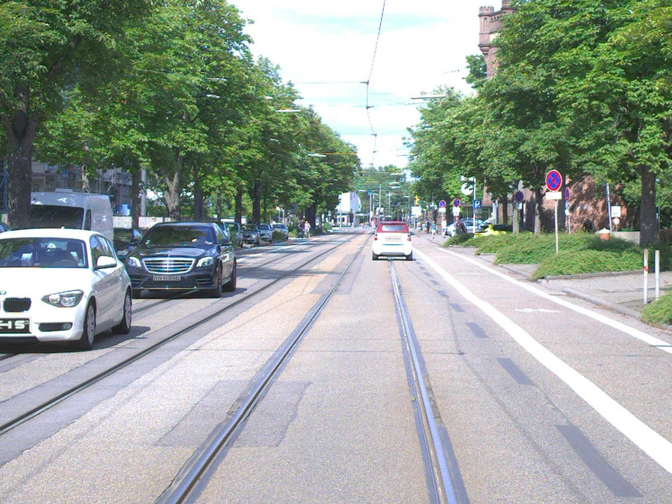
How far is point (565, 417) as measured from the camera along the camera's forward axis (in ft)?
40.1

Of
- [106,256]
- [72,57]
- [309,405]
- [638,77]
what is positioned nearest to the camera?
[309,405]

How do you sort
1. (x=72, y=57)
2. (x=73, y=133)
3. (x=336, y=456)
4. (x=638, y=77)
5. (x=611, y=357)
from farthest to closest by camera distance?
(x=73, y=133) > (x=638, y=77) > (x=72, y=57) > (x=611, y=357) > (x=336, y=456)

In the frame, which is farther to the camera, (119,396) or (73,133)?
(73,133)

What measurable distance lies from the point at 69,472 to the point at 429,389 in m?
5.57

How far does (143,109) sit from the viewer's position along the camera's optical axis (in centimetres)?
4901

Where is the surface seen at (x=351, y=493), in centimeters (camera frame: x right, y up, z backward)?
(9, -134, -868)

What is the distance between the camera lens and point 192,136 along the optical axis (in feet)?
214

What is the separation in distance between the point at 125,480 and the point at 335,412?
11.6 feet

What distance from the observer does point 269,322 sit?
2300 cm

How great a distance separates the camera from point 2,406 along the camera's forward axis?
12.7 meters

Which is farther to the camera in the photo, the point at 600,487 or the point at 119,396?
the point at 119,396

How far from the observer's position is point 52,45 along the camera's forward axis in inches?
1376

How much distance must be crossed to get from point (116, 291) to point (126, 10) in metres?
23.3

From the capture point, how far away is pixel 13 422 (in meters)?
11.8

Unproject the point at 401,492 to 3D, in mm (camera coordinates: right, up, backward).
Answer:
(366, -1328, -8636)

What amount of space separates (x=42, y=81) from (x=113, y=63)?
137 inches

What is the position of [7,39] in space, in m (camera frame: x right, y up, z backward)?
(-7.11, 4.58, -33.83)

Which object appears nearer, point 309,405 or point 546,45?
point 309,405

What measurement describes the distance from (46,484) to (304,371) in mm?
6933

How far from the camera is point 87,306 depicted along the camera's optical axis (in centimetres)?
1788

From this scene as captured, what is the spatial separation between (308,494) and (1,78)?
26208 mm

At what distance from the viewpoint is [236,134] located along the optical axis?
3075 inches
